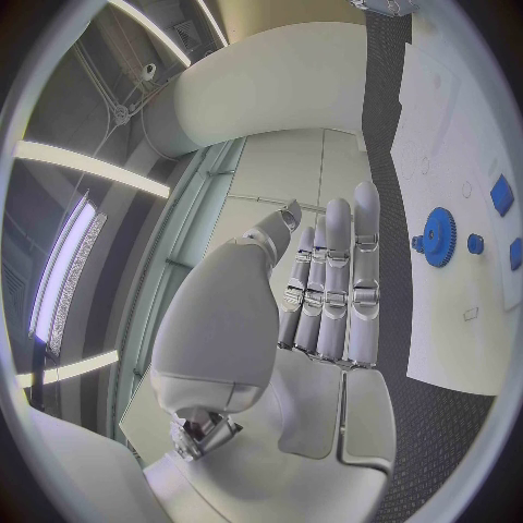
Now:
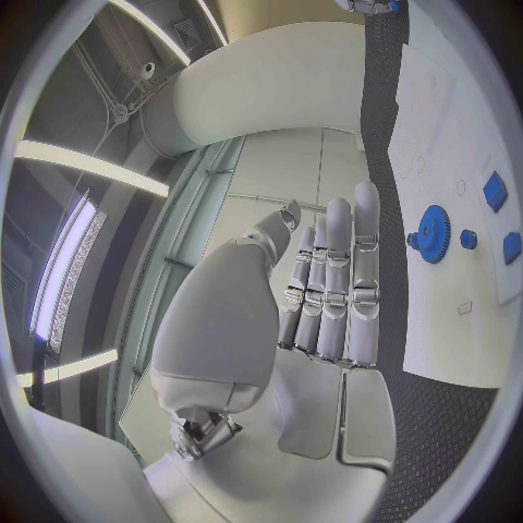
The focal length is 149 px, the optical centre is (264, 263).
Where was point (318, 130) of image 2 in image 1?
[319, 131]
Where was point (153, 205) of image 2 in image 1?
[154, 206]
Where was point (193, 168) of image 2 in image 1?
[194, 169]
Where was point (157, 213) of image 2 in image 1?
[158, 214]
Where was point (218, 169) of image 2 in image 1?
[219, 170]
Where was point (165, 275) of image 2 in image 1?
[165, 276]
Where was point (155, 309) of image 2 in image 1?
[156, 311]
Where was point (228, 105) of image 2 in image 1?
[229, 106]
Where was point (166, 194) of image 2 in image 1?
[167, 195]
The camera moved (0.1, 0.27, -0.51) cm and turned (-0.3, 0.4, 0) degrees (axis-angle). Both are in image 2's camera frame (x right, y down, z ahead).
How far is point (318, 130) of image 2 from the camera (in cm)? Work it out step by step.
Match in image 1: (319, 131)
Lens distortion: too large to triangulate
Depth ≈ 137.0 cm
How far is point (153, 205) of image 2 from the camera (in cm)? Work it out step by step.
Match in image 1: (154, 206)
Lens distortion: too large to triangulate
Depth ≈ 137.4 cm
